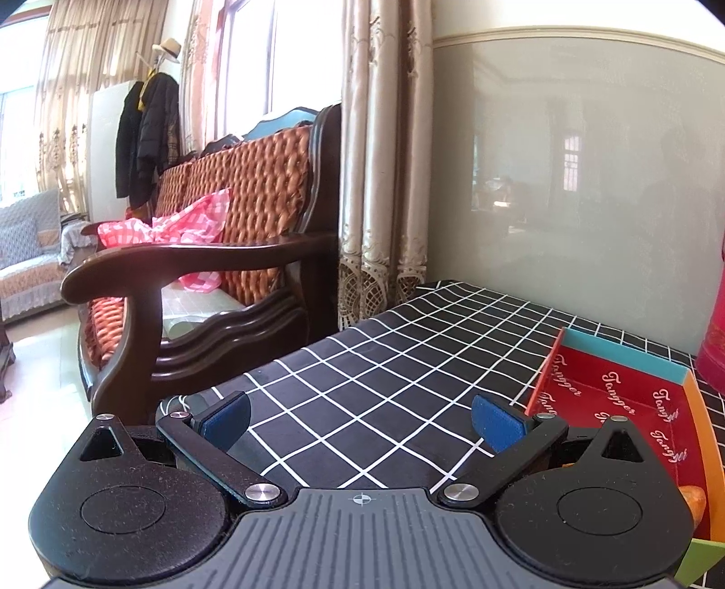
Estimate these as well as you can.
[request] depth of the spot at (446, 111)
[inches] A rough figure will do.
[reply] 24 in, roughly.
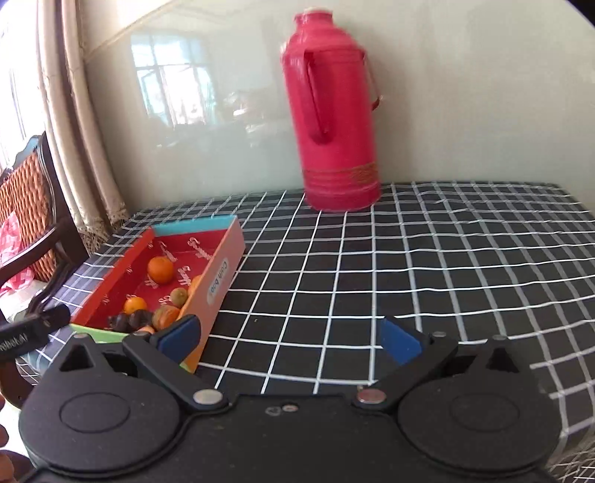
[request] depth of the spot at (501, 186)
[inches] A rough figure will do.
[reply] 18 in, roughly.
